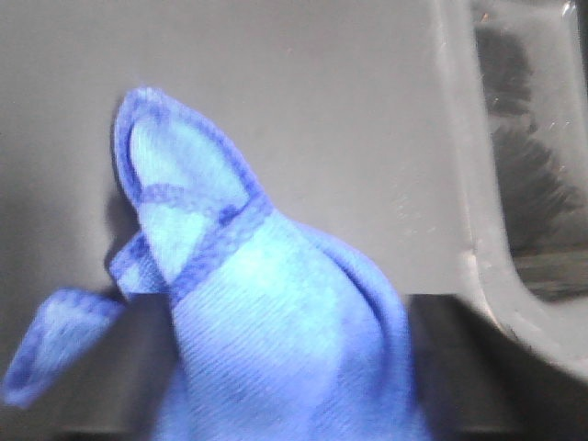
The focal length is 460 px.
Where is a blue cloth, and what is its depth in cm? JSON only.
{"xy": [290, 325], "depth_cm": 12.3}
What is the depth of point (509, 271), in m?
0.218
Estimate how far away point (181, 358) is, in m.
0.111
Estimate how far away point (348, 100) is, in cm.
19.8
